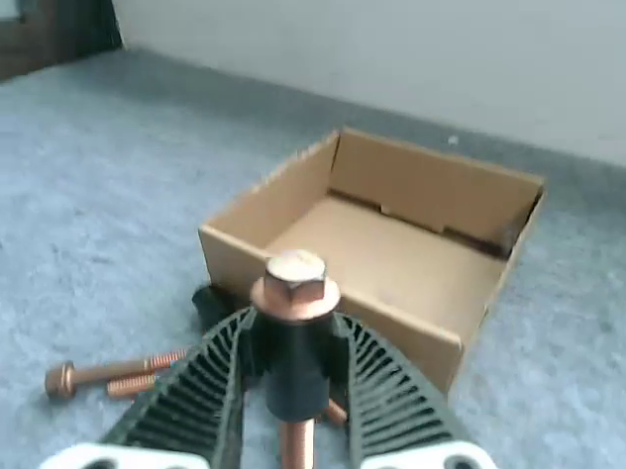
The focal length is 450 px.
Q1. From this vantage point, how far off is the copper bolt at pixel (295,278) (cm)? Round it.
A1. 10 centimeters

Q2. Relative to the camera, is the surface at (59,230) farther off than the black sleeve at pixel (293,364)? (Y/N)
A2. Y

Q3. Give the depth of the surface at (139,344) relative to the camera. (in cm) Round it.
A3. 25 centimeters

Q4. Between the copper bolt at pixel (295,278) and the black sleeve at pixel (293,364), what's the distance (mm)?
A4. 26 millimeters

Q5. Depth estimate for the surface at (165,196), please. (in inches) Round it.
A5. 15 inches

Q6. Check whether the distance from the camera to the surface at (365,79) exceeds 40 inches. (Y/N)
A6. N

